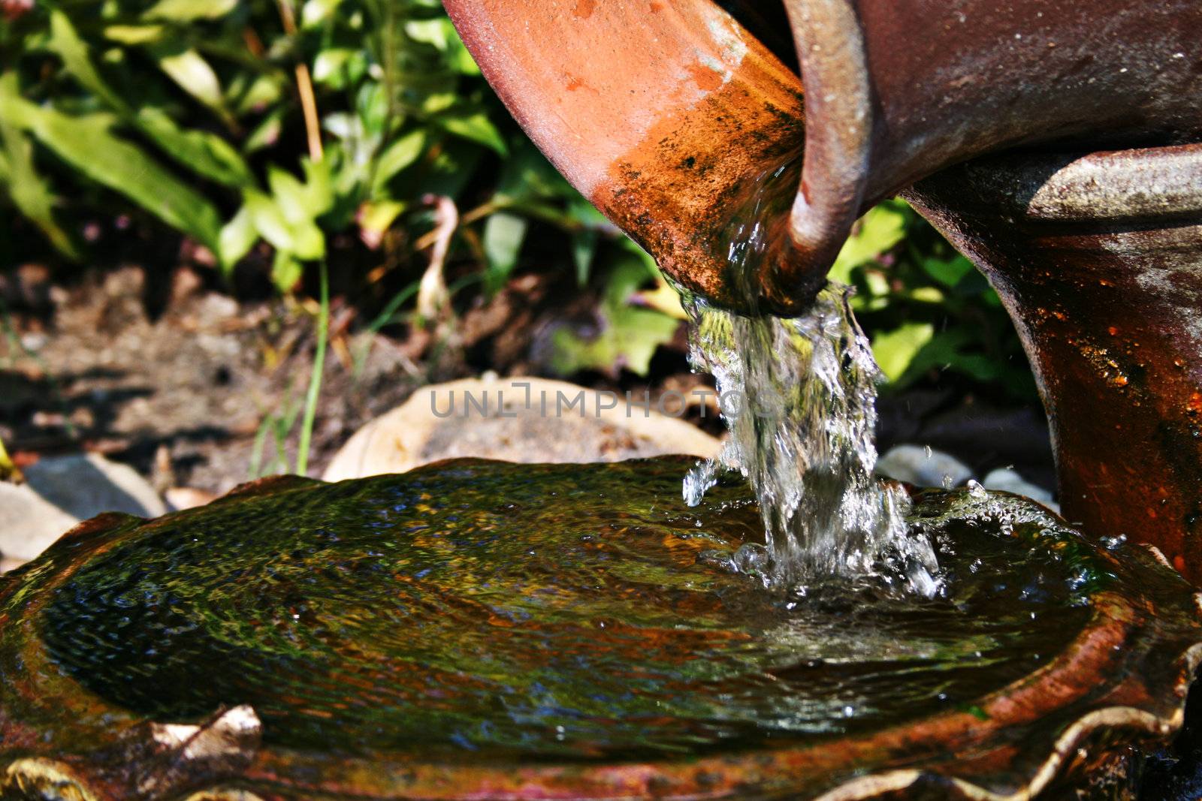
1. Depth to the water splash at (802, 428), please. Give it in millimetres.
About 585 millimetres
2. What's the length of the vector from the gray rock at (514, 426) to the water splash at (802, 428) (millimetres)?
About 185 millimetres
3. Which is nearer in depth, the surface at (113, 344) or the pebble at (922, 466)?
The pebble at (922, 466)
